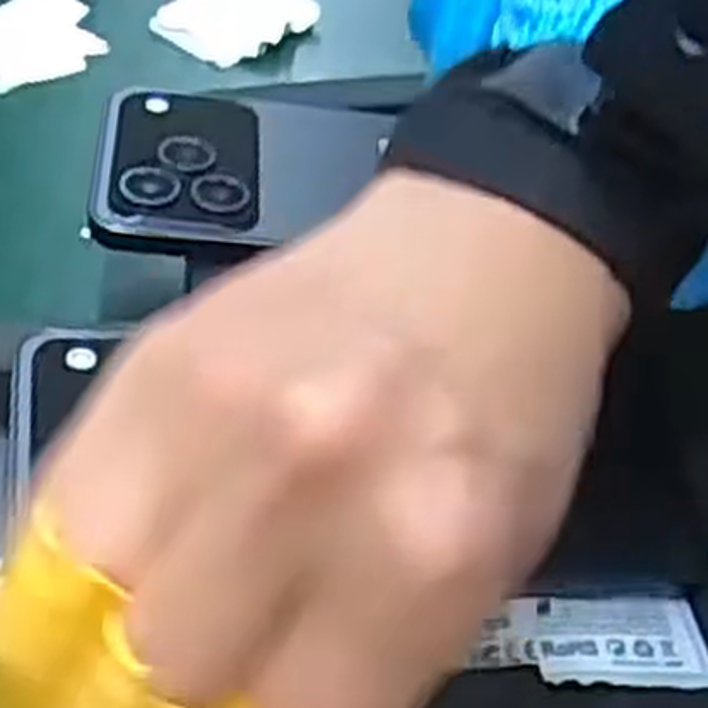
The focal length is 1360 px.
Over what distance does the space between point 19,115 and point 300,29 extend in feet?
0.39

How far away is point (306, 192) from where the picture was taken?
440 mm

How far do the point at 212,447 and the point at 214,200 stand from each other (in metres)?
0.20

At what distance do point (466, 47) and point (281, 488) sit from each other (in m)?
0.16

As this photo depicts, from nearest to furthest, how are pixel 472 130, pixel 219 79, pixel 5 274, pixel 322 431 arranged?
pixel 322 431
pixel 472 130
pixel 5 274
pixel 219 79

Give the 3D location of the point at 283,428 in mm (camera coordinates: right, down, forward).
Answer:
(-10, 10, 192)

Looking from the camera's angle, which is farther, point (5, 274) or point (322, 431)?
point (5, 274)

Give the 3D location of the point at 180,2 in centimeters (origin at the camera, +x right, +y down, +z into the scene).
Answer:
(-7.2, -14.5, 55.1)

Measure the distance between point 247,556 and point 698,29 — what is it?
0.11 meters

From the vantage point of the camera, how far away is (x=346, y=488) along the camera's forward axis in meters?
0.19

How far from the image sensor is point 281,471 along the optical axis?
190 mm

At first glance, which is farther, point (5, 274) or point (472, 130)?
point (5, 274)

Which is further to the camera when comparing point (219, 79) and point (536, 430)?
point (219, 79)

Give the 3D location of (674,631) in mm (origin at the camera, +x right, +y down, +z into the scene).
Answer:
(73, 63, 322)

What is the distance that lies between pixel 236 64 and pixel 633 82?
0.32 meters

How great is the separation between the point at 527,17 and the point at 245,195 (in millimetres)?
123

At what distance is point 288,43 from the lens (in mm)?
534

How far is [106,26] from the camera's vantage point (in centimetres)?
55.1

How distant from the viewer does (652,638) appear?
1.048ft

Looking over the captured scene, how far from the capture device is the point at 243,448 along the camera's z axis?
0.19 m

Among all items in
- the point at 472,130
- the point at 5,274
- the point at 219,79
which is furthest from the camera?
the point at 219,79

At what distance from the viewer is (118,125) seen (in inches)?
16.44

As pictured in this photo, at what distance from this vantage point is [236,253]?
1.256 feet
